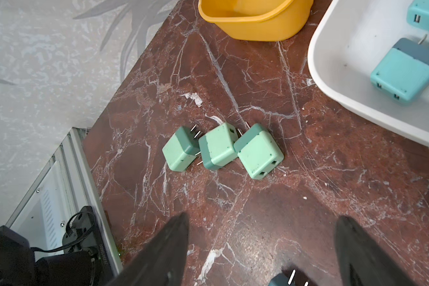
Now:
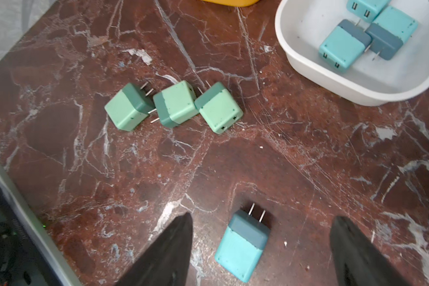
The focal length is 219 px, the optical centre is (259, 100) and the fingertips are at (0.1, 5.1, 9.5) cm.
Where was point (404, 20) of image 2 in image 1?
out of view
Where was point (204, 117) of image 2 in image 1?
[242, 161]
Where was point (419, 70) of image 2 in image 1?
out of view
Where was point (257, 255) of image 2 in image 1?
out of view
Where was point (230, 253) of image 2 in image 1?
out of view
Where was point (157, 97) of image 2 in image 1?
[201, 140]
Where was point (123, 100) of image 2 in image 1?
[175, 142]
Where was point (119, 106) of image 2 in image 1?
[173, 148]
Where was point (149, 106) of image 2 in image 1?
[196, 148]
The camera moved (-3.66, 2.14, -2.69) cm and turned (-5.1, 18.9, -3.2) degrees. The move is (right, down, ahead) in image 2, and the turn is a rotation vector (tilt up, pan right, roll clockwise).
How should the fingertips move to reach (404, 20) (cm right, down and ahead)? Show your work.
Match in image 1: out of view, so can't triangulate
Depth ≈ 25.0 cm
Right of the camera ≈ 16.5 cm
Down from the camera ≈ -8.5 cm
Offset = (right, down, depth) − fingertips = (16.5, -8.5, 25.0) − (0.1, 5.1, 9.5) = (16.4, -13.6, 15.5) cm
Would the fingertips close on that exact spot? no
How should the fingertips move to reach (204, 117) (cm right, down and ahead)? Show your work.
Match in image 1: (242, 161)
Lens distortion: small
Corrected for the turn = (242, 161) rotated by (5.1, -18.9, 3.2) degrees = (163, 141)
Disparity in x = 163 − 204 = -41 px
Pixels from centre = 163 − 259 = -96 px
Depth = (focal length × move right − pixels from centre × move ahead) / disparity = (219 × (-3.66) − (-96) × (-2.69)) / (-41) = (-801.54 − 258.24) / (-41) = -1059.78 / (-41) = 25.8 cm
Right of the camera ≈ -6.6 cm
Down from the camera ≈ 1.8 cm
Offset = (right, down, depth) − fingertips = (-6.6, 1.8, 25.8) − (0.1, 5.1, 9.5) = (-6.7, -3.3, 16.3) cm
Would the fingertips close on that exact spot? no
